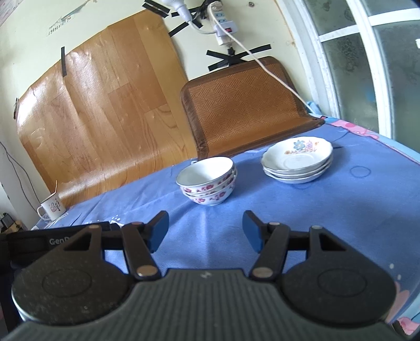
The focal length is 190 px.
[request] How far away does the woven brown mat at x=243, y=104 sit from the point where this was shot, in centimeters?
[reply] 57.7
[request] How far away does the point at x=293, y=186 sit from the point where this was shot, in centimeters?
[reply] 26.5
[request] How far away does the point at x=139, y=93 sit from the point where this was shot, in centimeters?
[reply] 58.3
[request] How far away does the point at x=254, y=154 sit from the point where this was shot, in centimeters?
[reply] 42.2
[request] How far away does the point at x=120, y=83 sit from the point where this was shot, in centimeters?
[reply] 56.3
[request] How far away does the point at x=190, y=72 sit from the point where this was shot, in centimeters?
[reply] 57.5
